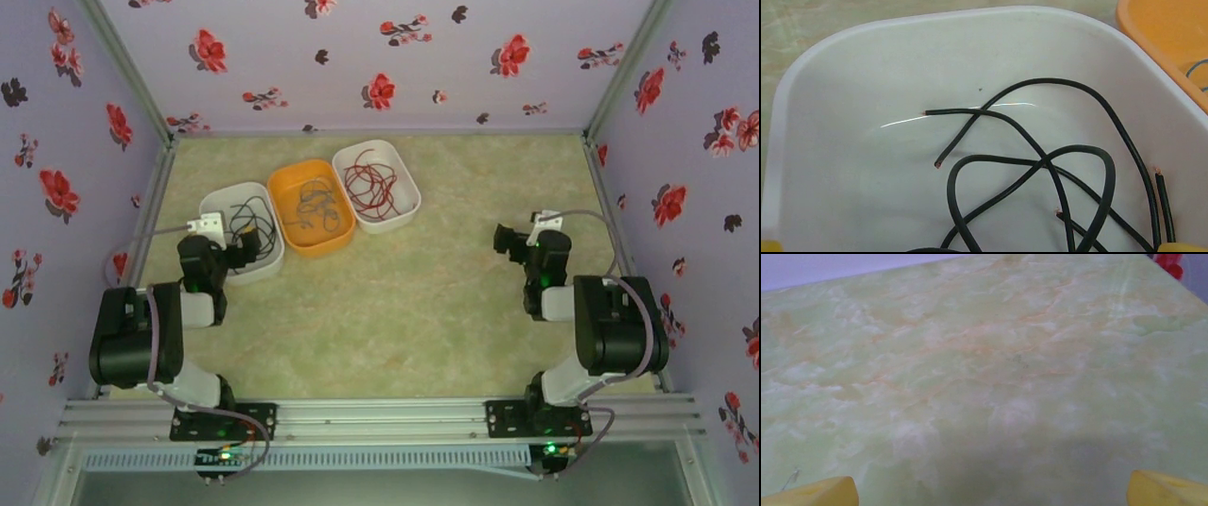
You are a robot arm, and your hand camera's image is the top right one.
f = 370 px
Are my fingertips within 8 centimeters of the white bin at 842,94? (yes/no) No
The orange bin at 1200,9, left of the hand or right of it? Right
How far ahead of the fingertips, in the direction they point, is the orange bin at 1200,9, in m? Around 0.18 meters
